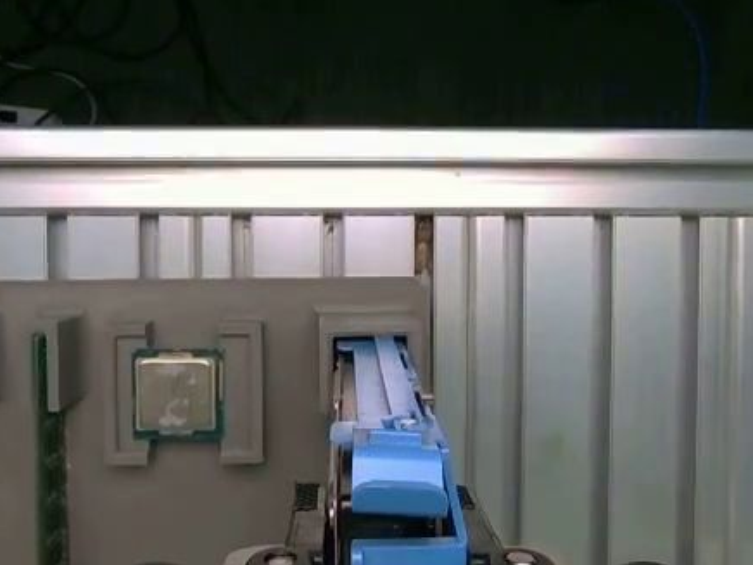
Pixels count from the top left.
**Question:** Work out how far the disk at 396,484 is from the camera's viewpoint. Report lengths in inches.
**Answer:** 5.1 inches

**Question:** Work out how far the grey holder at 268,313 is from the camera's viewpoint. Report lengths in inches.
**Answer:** 11.3 inches

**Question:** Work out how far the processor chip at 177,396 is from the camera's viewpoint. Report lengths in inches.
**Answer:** 10.8 inches

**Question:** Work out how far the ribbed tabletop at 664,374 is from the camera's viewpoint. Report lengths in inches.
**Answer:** 11.9 inches

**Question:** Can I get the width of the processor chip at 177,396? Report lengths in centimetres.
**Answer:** 3.5 centimetres

